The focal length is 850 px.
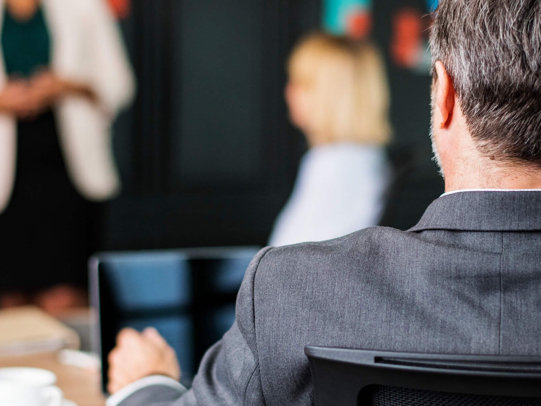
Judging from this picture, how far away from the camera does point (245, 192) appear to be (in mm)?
4888

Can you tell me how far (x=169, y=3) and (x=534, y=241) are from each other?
158 inches

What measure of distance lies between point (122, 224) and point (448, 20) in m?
3.78

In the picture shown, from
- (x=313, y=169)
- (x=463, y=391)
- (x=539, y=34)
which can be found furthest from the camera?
(x=313, y=169)

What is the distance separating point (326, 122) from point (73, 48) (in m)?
1.65

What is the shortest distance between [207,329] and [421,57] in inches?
165

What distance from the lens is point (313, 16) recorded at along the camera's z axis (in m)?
4.93

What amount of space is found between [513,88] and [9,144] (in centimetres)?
357

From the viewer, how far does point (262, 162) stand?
4.93m

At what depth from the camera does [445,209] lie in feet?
2.84

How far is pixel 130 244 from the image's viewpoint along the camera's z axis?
457 centimetres

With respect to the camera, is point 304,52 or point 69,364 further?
point 304,52

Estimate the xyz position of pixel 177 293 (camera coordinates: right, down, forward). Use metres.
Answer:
(-0.15, 0.15, 1.43)

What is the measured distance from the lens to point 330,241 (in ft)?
2.95

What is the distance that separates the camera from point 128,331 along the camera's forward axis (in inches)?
48.7

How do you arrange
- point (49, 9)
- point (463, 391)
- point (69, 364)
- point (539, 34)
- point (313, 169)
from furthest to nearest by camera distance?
point (49, 9), point (313, 169), point (69, 364), point (539, 34), point (463, 391)

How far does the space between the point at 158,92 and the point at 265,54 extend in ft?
2.23

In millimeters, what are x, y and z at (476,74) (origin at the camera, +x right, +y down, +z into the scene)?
(211, -133, 857)

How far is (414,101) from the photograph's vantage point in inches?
210

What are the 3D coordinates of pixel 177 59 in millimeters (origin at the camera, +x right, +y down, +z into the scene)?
(-499, -775, 4644)

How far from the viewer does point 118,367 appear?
118cm

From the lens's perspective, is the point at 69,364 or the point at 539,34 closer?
the point at 539,34
